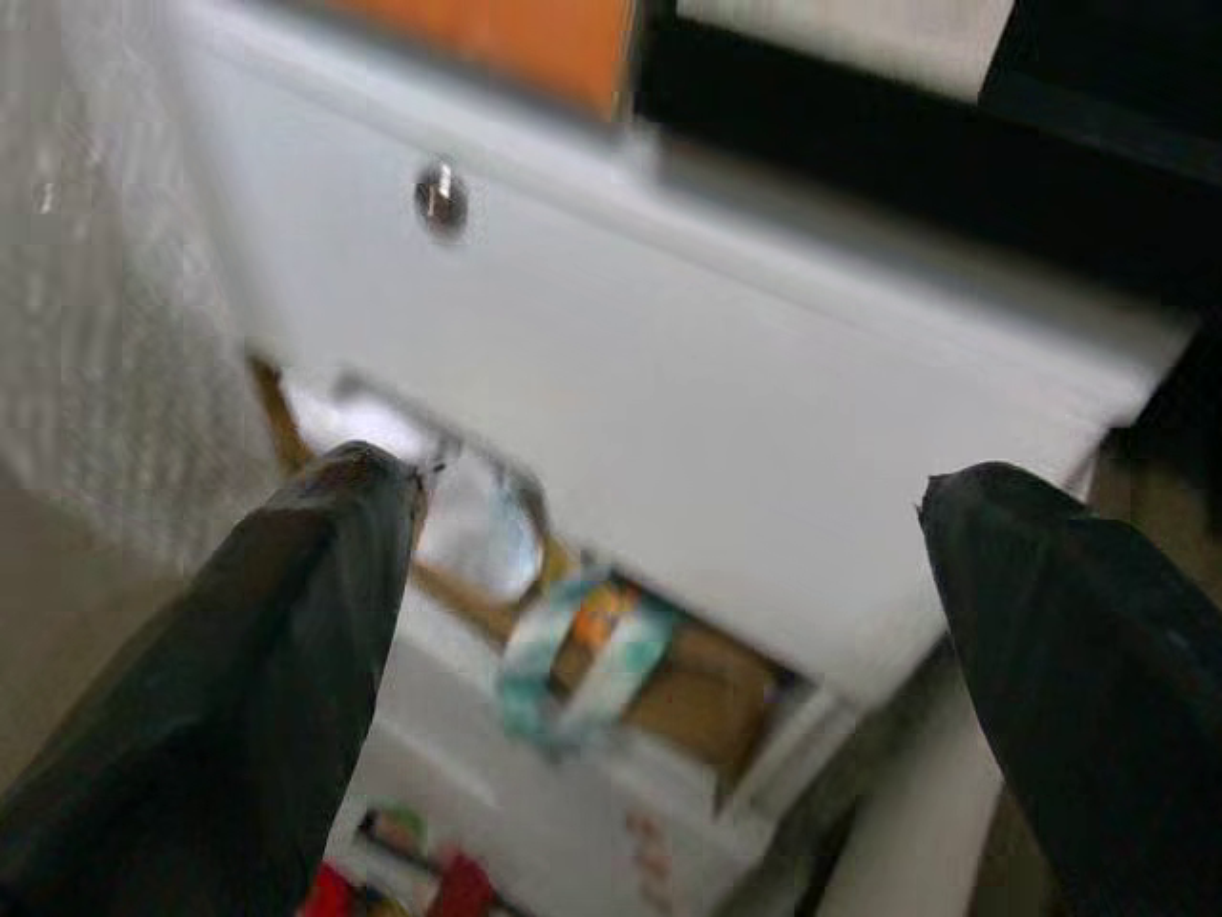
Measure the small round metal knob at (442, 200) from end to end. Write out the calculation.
Actual span ≈ 2.6 cm
Edge pixels: (442, 161), (442, 237)
Span in pixels = 237 - 161 = 76 px
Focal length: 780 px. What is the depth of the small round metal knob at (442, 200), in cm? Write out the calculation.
Depth = focal length · actual span / span in pixels = 780 · 2.6 / 76 = 26.7 cm
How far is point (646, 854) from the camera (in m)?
0.463
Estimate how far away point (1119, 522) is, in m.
0.076
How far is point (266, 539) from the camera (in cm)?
7.1
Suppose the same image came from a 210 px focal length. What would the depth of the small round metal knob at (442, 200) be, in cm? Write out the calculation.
Depth = focal length · actual span / span in pixels = 210 · 2.6 / 76 = 7.2 cm
